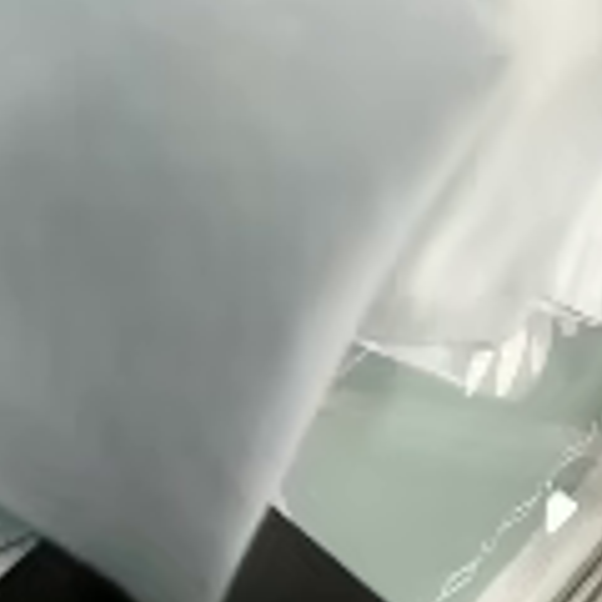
Input: Quick sanity check: point (348, 529) more than 200 mm out from the camera?
(A) No
(B) Yes
Output: (B)
Input: What's the camera's distance to point (298, 459)?
(A) 93 mm
(B) 290 mm
(C) 136 mm
(D) 199 mm
Output: (B)
Input: does point (554, 253) exceed 500 mm in distance from the camera
(A) No
(B) Yes
Output: (A)
Input: need distance point (398, 358) to point (514, 283)
(A) 88 mm
(B) 54 mm
Output: (B)
Input: How far does point (559, 323) lie from the point of view of this shot?
(A) 1873 mm
(B) 652 mm
(C) 384 mm
(D) 1105 mm
Output: (C)
Input: distance from point (298, 459) to point (584, 514)?
(A) 202 mm
(B) 452 mm
(C) 302 mm
(D) 135 mm
Output: (A)
